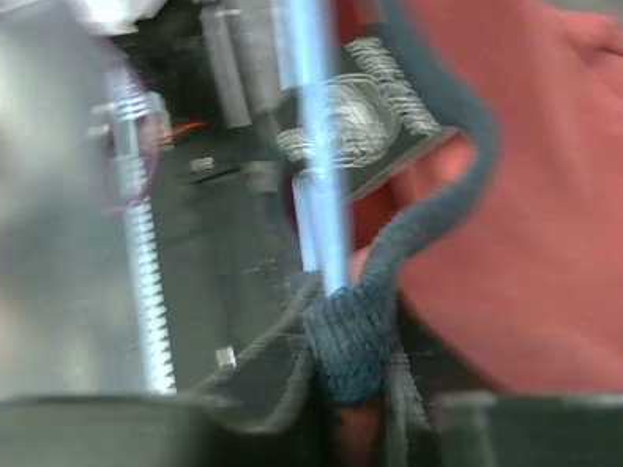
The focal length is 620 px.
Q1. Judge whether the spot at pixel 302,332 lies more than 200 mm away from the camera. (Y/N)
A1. N

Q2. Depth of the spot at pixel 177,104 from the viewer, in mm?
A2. It's 609 mm away.

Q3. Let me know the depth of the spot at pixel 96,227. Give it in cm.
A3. Approximately 62.5 cm.

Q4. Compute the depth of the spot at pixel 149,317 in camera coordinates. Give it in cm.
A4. The depth is 56.8 cm.

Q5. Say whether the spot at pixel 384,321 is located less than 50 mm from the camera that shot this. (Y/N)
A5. N

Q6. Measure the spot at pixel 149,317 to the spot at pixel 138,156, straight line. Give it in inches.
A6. ~7.0 in

